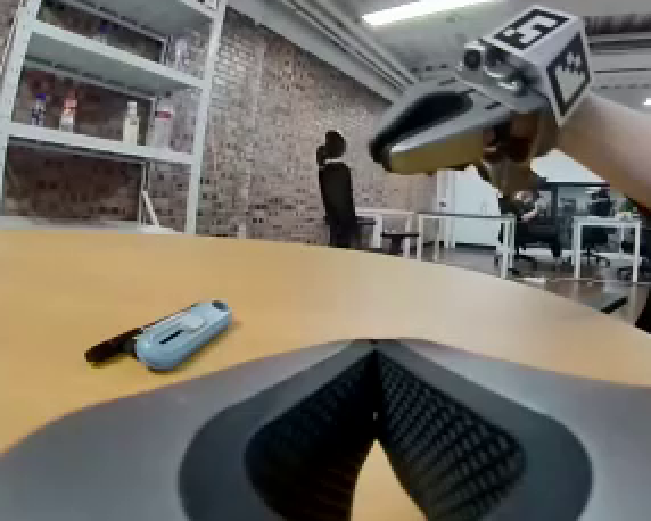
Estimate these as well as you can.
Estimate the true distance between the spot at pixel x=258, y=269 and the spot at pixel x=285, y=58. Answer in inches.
It's about 111.7 inches.
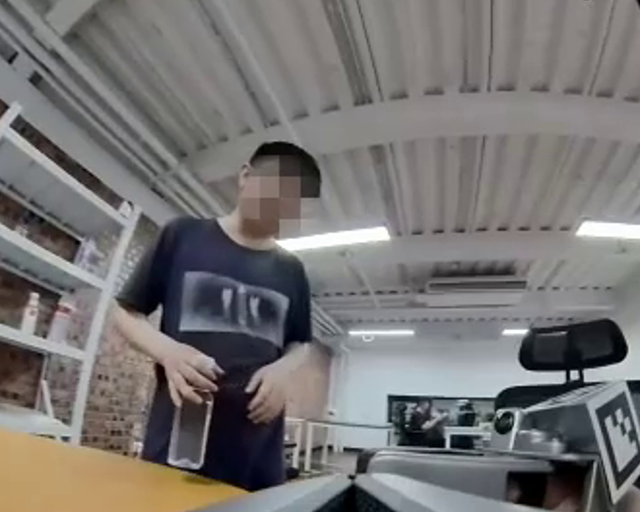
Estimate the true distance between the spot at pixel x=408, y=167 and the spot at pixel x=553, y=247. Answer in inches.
It's about 75.6 inches.
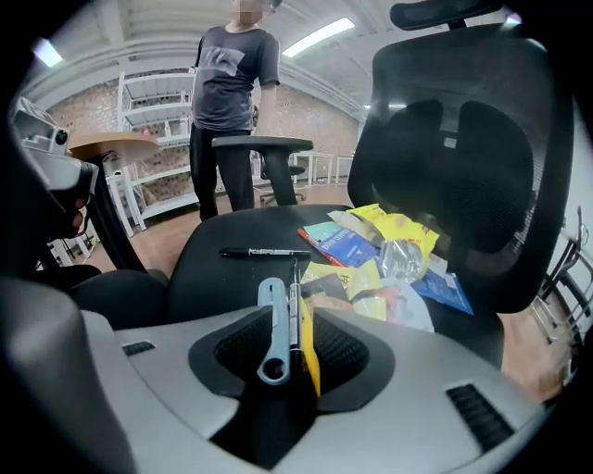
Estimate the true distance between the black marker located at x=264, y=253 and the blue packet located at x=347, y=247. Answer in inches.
It's about 4.5 inches.
